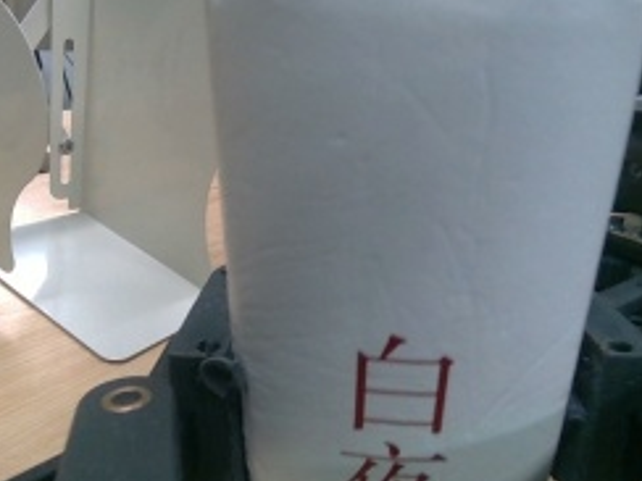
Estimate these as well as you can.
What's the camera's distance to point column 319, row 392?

6.5 centimetres

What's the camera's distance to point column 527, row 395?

6.5 centimetres

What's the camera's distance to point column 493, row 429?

6.6 centimetres

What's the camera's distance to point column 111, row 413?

6.7 centimetres

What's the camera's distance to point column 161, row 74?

32.2 centimetres

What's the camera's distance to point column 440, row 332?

6.0 centimetres

